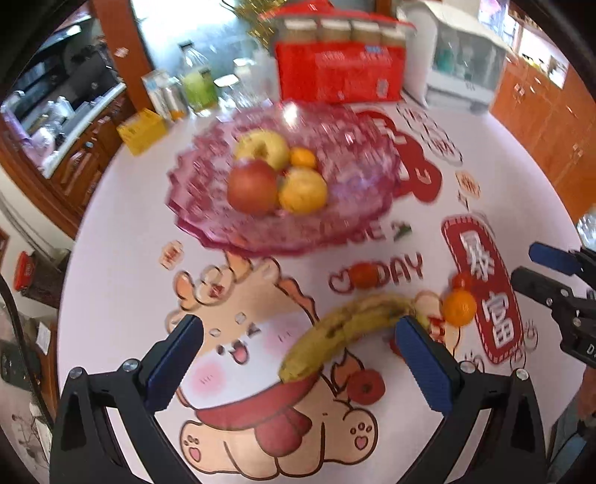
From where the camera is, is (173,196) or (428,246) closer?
(173,196)

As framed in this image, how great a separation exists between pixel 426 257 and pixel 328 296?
12.9cm

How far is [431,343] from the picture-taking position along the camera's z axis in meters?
0.079

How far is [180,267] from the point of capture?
26.0cm

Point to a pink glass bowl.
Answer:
(209, 223)

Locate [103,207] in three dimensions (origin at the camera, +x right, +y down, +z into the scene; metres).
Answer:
(-0.395, -0.092, 0.337)

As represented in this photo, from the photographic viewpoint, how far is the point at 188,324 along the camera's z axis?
9.3cm

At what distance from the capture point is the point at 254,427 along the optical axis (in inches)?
6.82

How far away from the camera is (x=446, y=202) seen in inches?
11.00

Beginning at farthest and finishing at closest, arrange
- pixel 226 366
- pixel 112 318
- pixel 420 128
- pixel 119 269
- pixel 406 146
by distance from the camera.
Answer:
1. pixel 420 128
2. pixel 406 146
3. pixel 119 269
4. pixel 112 318
5. pixel 226 366

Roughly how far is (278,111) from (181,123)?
0.301 metres

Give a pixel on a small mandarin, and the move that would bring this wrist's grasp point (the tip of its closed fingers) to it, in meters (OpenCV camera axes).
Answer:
(303, 157), offset (0.009, -0.163, 0.161)

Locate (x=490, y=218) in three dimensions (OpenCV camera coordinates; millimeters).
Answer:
(308, -54, 263)

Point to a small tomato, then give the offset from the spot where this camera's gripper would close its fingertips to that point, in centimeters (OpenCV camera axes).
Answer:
(462,280), offset (18.4, -0.4, 7.3)

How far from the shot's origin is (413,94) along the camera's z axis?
0.416 metres

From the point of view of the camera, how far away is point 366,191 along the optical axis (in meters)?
0.240

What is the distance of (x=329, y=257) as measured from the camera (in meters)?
0.253

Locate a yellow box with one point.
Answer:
[142, 129]

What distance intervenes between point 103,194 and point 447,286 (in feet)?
2.078

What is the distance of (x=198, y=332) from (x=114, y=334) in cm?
24.2

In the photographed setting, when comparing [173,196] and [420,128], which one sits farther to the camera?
[420,128]

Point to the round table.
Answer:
(522, 179)

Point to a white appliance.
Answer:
[462,63]
